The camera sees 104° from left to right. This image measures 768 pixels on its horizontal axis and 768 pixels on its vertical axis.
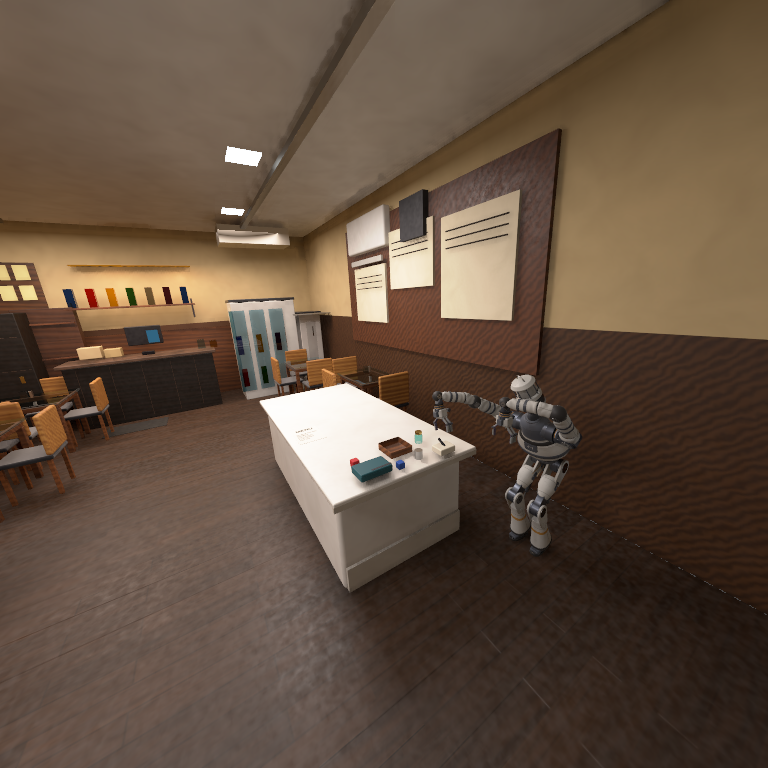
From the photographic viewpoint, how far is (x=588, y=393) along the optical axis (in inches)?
88.50

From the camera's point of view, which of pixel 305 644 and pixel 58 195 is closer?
pixel 305 644

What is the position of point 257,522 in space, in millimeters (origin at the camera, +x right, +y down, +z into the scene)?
(-1084, 1187, 2580)

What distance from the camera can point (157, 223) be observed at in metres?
5.112

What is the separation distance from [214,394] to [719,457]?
6.428 meters

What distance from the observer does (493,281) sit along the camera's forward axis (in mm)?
2686

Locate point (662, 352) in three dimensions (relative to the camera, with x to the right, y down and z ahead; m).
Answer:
(1.704, -0.193, 1.842)

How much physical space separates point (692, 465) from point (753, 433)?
0.339m

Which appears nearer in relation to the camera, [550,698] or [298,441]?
[550,698]

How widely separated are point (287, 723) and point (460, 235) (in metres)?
3.531

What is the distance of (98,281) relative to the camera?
17.043 ft

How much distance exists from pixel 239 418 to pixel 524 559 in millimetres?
4478

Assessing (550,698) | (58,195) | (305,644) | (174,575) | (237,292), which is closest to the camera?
(550,698)

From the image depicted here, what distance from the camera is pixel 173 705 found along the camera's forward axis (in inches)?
55.82

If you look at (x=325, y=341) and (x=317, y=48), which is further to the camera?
(x=325, y=341)

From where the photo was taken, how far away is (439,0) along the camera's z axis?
149.6cm

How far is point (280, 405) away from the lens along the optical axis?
10.609 ft

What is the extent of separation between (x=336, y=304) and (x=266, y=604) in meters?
4.966

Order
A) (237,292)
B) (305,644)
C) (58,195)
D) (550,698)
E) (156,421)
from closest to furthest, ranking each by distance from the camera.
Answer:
(550,698) < (305,644) < (58,195) < (156,421) < (237,292)

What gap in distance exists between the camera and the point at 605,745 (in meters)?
1.225

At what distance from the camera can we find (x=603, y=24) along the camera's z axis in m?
1.682

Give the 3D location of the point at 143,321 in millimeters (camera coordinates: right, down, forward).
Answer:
(-4492, -1167, 5622)

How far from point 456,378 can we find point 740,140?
2428 millimetres
